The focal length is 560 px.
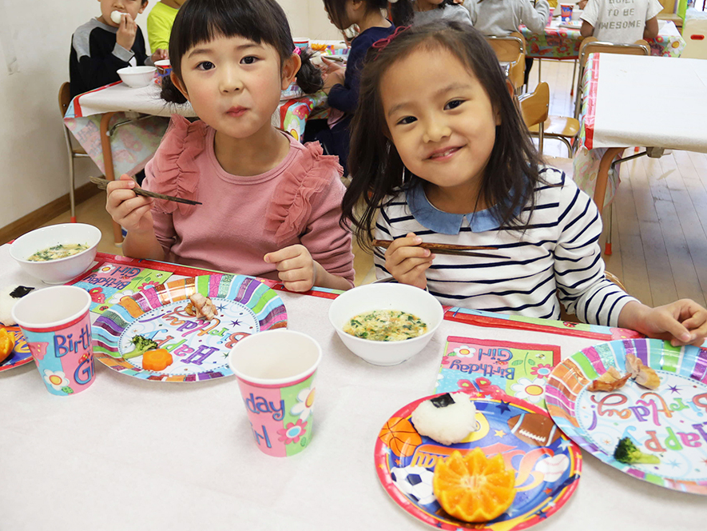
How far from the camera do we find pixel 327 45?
3274mm

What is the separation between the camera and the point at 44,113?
3331mm

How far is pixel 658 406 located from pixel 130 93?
264 cm

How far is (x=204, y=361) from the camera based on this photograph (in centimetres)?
88

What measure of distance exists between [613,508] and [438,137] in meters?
0.63

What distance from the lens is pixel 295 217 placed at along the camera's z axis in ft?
4.17

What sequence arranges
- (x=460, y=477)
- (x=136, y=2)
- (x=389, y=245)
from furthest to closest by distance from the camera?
(x=136, y=2), (x=389, y=245), (x=460, y=477)

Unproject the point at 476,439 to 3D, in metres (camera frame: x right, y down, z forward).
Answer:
(0.15, 0.22, 0.70)

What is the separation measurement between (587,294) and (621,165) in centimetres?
345

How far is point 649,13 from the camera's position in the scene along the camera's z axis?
411 centimetres

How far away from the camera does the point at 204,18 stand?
1127 mm

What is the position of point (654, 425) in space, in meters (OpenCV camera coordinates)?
(0.38, 0.20, 0.70)

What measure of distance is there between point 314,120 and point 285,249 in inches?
74.5

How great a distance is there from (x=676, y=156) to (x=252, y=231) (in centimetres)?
414

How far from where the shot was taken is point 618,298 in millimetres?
1064

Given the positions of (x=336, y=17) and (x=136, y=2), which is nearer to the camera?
(x=336, y=17)

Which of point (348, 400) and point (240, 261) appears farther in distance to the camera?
point (240, 261)

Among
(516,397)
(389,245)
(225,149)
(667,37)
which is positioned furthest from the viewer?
(667,37)

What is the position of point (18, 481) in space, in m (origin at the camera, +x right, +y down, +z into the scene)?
(-0.39, 0.25, 0.67)

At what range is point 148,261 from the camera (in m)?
1.20

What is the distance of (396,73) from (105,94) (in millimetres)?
2118

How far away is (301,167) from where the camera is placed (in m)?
1.31

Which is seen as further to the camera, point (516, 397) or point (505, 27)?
point (505, 27)
